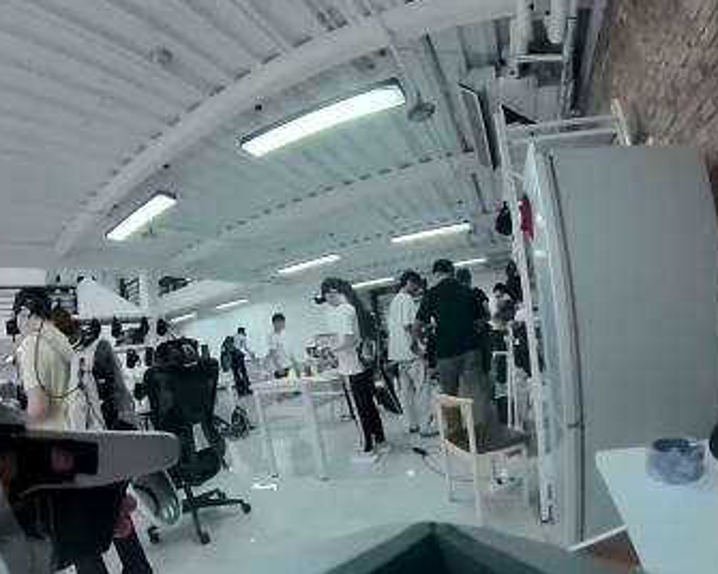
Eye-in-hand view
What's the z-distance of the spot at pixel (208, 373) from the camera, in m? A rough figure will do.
2.0m

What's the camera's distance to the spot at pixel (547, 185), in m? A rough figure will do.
0.8m

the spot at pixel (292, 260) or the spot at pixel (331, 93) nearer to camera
the spot at pixel (331, 93)

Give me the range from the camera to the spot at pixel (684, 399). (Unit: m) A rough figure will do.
0.6m

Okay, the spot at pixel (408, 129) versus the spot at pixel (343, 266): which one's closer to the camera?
the spot at pixel (408, 129)

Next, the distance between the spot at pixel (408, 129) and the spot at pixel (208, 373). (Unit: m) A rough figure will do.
2.6m

